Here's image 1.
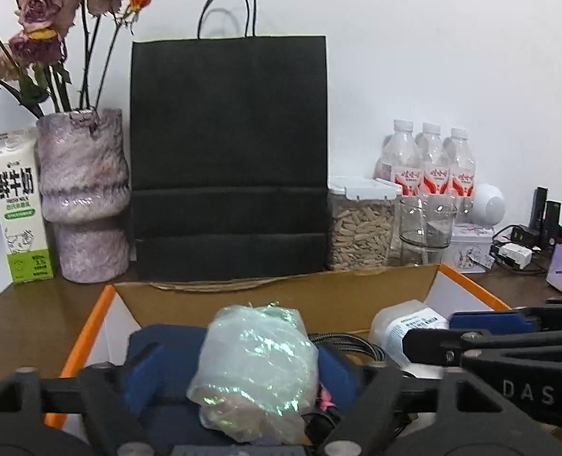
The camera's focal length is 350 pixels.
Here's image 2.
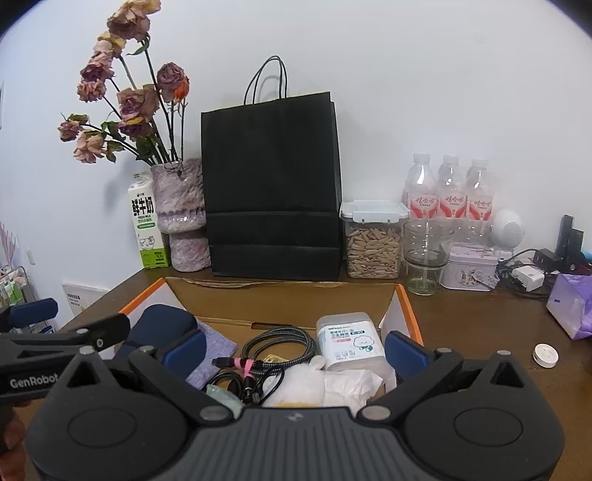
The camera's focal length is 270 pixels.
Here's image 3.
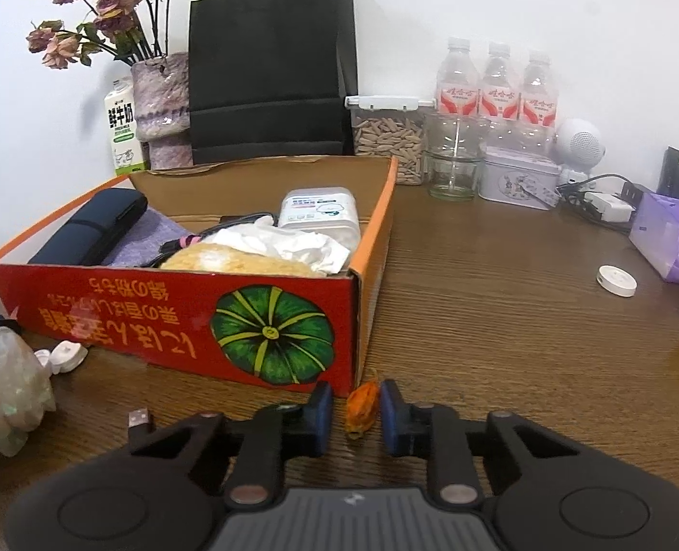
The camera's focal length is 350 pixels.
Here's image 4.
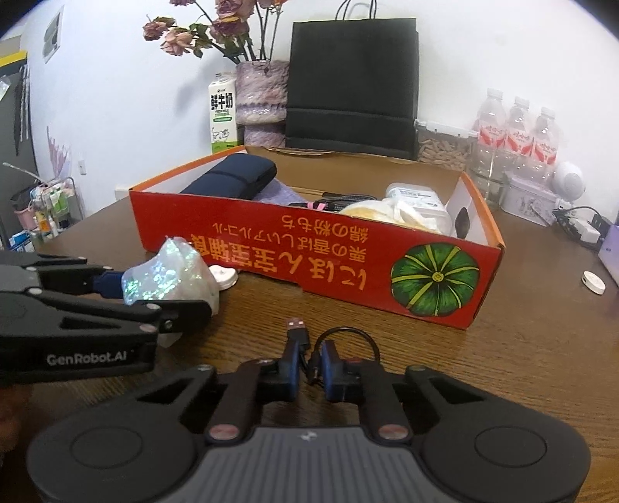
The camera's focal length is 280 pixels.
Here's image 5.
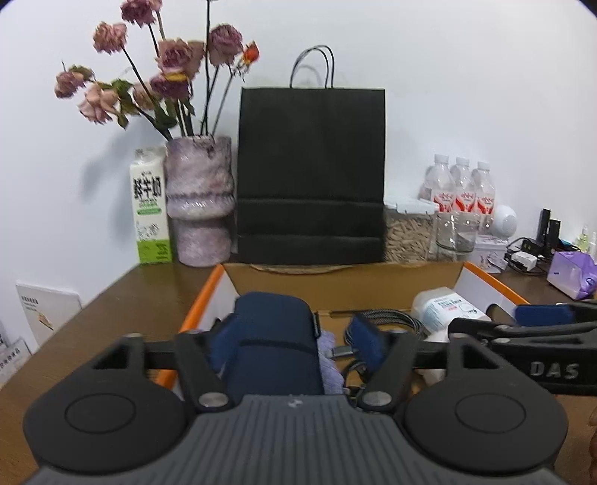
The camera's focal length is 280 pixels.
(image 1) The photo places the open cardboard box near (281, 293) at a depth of 315 mm.
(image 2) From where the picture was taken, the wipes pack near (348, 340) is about 268 mm away.
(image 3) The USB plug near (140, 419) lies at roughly 151 mm from the camera.
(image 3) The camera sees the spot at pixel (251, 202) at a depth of 373 mm.
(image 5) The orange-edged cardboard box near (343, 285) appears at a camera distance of 337 mm.
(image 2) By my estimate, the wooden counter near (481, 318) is 339 mm from the camera.
